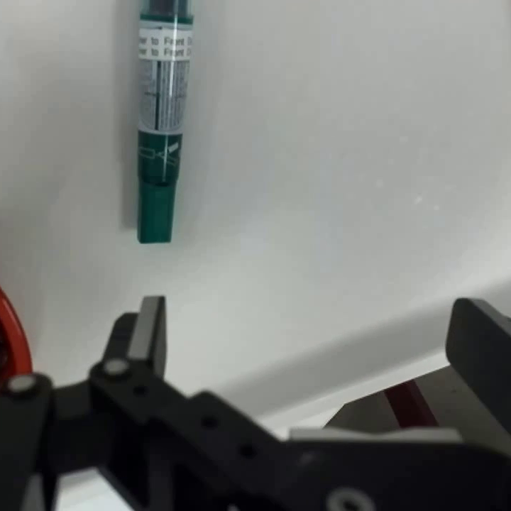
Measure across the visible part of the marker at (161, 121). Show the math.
Actual size ≈ 1.9 cm
Edge pixels: (139, 120), (182, 122)
Apparent size = √((182 - 139)² + (122 - 120)²) = 43 px
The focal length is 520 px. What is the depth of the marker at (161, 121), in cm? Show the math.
Distance from the camera = focal length × actual size / apparent size = 520 × 1.9 / 43 = 23.0 cm
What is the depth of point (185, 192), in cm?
25.6
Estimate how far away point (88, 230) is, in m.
0.259
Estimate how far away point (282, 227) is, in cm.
26.6
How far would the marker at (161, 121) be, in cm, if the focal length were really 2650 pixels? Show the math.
Distance from the camera = focal length × actual size / apparent size = 2650 × 1.9 / 43 = 117.1 cm
